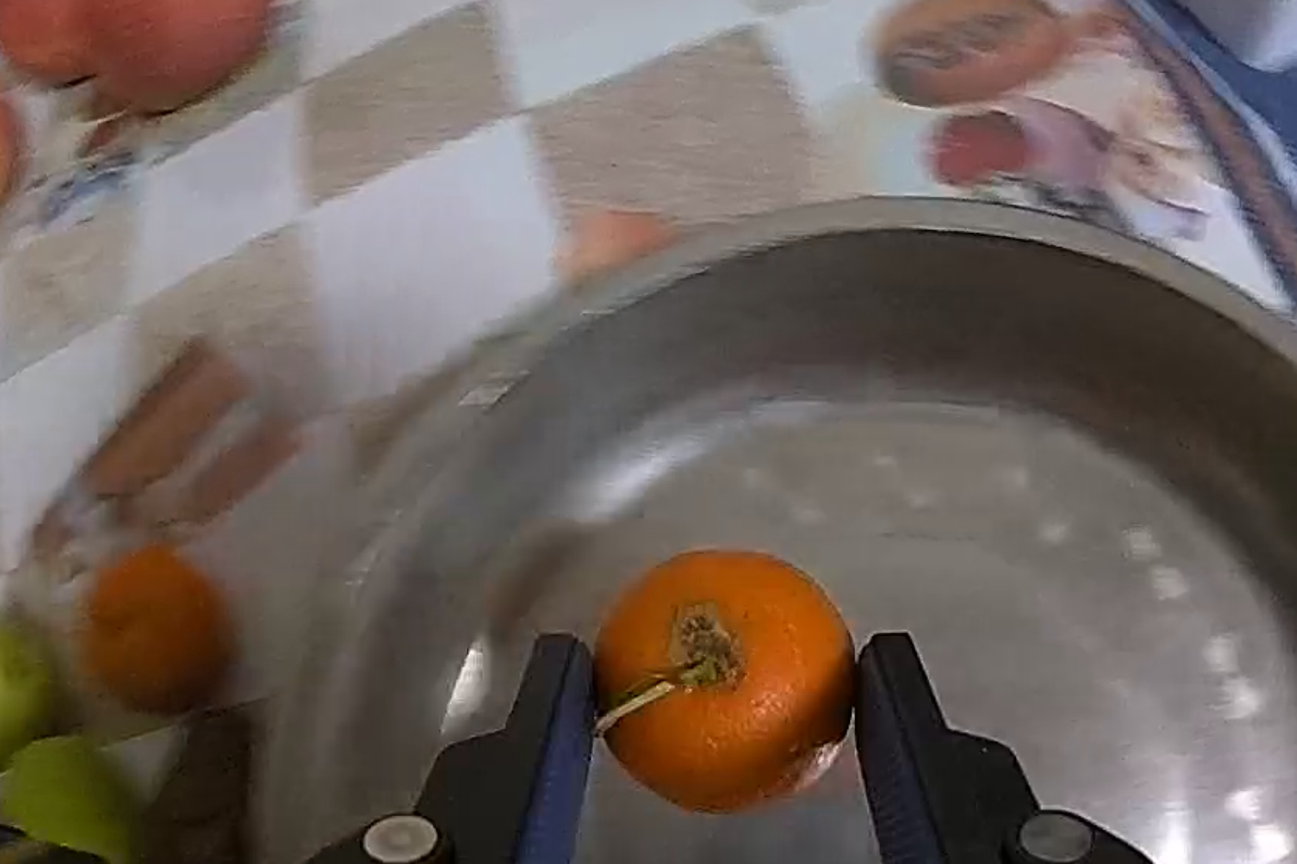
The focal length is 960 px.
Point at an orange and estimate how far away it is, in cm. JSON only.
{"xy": [731, 656], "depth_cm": 11.1}
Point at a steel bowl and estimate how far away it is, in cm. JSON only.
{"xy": [1153, 552], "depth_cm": 17.6}
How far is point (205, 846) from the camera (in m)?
0.162
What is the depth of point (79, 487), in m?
0.228
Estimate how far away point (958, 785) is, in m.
0.087
